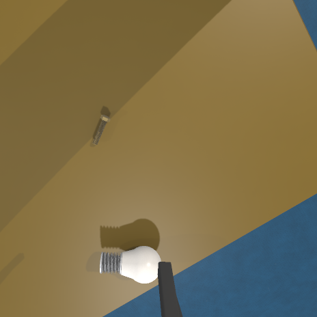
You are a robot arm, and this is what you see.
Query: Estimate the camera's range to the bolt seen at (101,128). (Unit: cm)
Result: Approximately 26.2 cm.
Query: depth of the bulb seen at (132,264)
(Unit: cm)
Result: 29.1 cm, roughly.
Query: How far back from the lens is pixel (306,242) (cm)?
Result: It's 124.8 cm away.
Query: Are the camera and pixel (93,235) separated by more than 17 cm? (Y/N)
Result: Y
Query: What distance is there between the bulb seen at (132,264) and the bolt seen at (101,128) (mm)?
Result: It comes to 162 mm.
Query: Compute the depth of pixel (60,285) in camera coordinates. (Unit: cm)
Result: About 33.5 cm.
